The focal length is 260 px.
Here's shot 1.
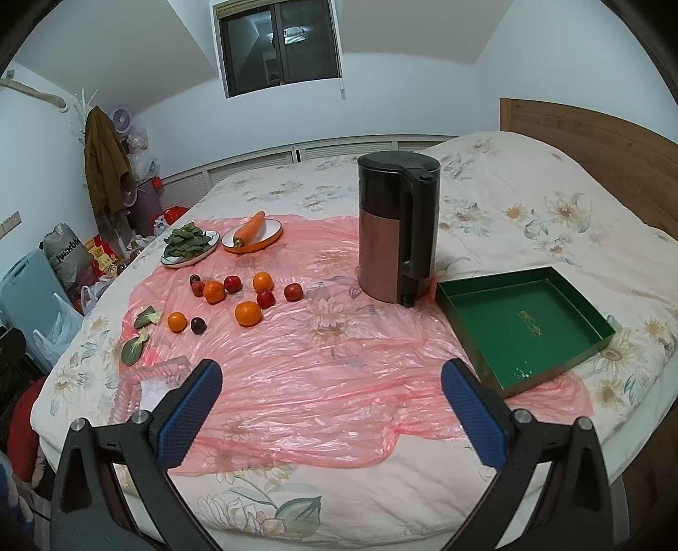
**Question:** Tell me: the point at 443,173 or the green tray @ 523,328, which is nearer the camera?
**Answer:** the green tray @ 523,328

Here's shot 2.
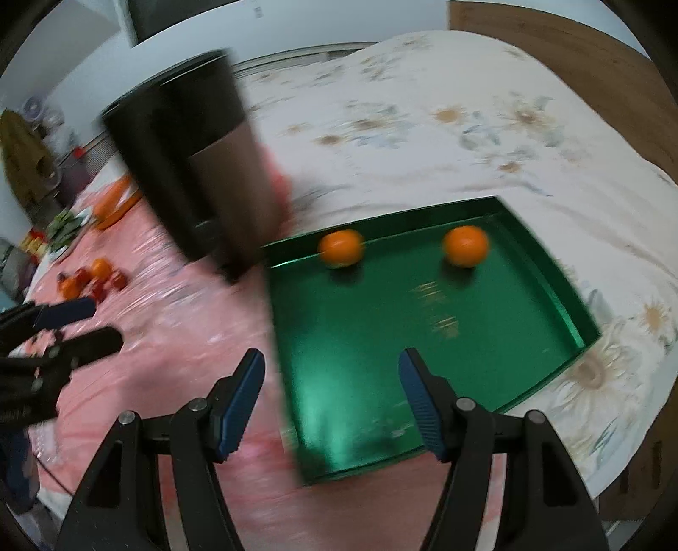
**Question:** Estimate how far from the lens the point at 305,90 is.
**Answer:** 674 millimeters

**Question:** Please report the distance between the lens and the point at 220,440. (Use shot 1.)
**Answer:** 243 millimeters

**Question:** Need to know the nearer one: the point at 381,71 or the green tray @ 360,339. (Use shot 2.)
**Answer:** the green tray @ 360,339

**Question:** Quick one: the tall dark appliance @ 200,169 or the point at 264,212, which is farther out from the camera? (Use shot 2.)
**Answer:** the point at 264,212

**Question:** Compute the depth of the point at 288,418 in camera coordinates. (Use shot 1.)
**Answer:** 265 millimeters

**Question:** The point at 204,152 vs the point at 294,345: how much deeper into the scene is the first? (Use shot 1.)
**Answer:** 1457 millimeters

